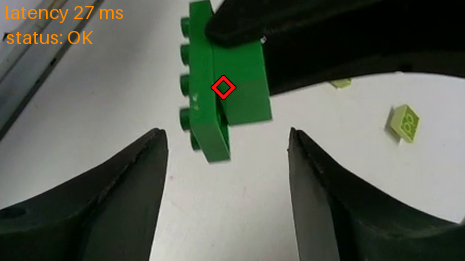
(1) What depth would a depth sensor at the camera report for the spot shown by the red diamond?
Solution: 15.8 cm
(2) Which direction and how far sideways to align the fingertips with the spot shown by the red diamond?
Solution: 0.2 cm to the left
